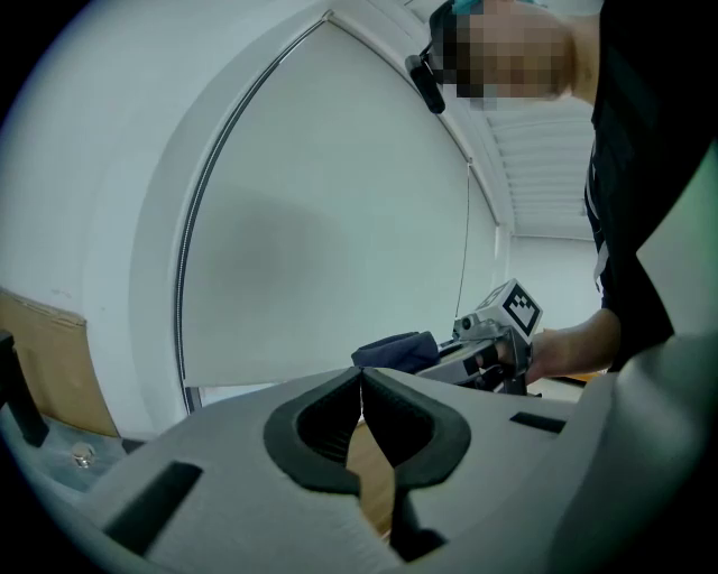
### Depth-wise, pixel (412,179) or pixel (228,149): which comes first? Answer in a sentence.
Pixel (228,149) is nearer.

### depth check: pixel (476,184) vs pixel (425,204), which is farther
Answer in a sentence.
Pixel (476,184) sits farther back.

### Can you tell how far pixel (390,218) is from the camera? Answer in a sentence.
It's about 0.738 meters away.

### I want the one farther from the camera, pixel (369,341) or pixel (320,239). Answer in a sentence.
Pixel (369,341) is the farther one.

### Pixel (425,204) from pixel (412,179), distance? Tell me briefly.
Estimated: 0.170 meters.

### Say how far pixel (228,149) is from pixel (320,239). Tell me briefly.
Close to 0.398 meters.

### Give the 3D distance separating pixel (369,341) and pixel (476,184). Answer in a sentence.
I'd say 2.202 meters.

